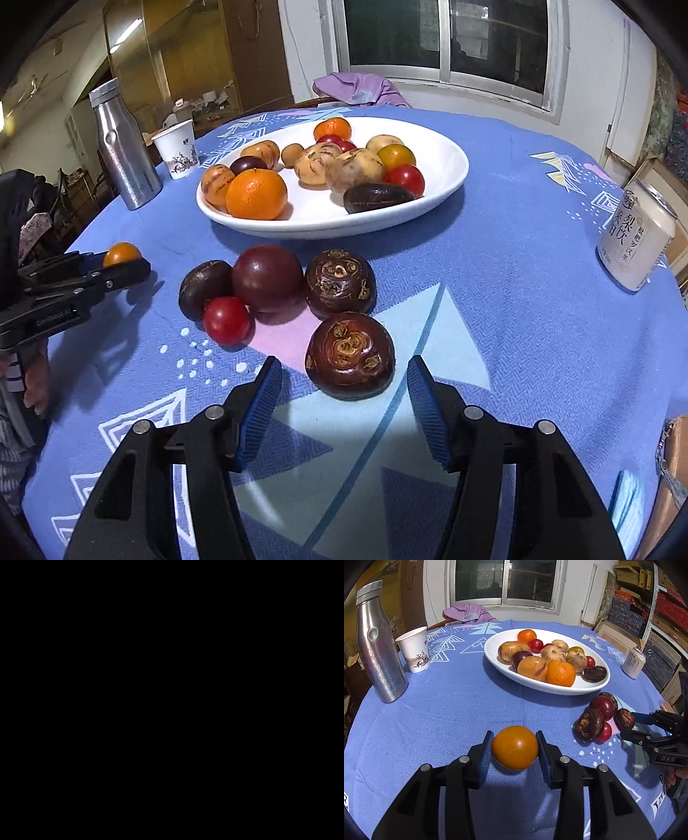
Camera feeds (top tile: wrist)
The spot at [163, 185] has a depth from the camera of 13 inches.
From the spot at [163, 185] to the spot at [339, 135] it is 12 inches.
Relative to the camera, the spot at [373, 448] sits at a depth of 4 inches.
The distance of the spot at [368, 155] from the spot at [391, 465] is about 8 inches.
